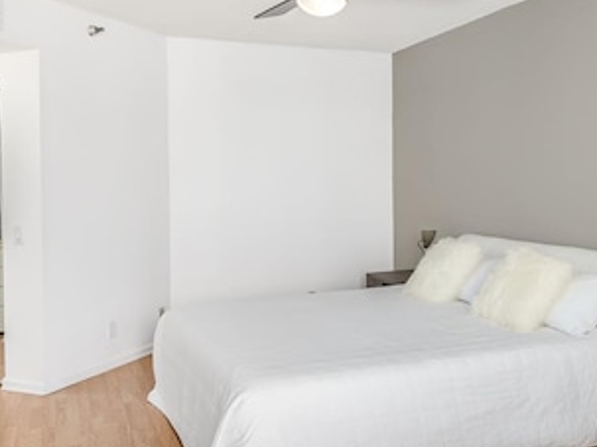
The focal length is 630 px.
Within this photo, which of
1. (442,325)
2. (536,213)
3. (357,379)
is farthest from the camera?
(536,213)

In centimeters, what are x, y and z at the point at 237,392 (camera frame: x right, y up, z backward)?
(-22, -64, -247)

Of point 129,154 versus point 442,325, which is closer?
point 442,325

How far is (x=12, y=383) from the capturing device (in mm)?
4494

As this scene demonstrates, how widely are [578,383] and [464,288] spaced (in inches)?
42.7

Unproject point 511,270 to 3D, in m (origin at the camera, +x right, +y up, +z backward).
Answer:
(1.17, -0.26, -3.40)

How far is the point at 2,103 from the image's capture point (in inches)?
173

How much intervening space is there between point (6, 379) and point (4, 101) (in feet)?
6.13

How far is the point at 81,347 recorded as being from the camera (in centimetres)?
463

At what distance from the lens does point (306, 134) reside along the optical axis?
571 cm

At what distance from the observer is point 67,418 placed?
3.91 meters

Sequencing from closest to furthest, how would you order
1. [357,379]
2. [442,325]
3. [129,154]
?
[357,379] → [442,325] → [129,154]

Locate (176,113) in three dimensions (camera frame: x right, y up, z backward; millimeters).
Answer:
(-999, 924, -5299)

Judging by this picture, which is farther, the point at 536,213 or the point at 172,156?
the point at 172,156

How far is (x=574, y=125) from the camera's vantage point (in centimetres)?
374

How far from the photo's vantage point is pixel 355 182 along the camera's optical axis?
5.90 metres

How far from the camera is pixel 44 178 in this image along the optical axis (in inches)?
170

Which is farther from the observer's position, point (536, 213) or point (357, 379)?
point (536, 213)

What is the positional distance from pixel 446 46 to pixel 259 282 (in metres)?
2.57

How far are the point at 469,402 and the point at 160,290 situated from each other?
3.23 meters

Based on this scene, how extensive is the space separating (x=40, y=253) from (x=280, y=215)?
6.72 feet

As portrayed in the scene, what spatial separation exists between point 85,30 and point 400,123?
2.81 metres

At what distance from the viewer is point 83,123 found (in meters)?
4.57
